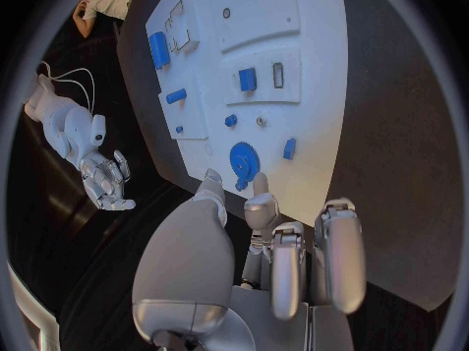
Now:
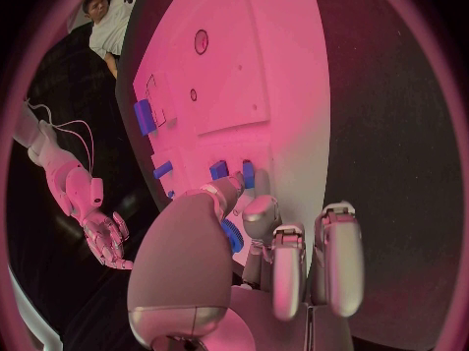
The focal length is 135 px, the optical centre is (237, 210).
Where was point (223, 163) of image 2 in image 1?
[252, 70]
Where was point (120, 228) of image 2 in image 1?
[121, 167]
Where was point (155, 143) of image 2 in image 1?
[166, 77]
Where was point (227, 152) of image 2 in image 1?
[257, 59]
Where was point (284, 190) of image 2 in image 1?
[311, 92]
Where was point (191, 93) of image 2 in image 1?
[224, 12]
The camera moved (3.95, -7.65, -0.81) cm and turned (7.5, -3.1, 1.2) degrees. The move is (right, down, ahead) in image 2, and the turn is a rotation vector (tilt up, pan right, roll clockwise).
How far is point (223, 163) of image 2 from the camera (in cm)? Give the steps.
In image 1: (252, 70)
Lens distortion: too large to triangulate
Estimated depth ≈ 15.3 cm
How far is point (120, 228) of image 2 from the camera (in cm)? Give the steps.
In image 1: (121, 167)
Lens distortion: too large to triangulate
Estimated depth ≈ 25.7 cm
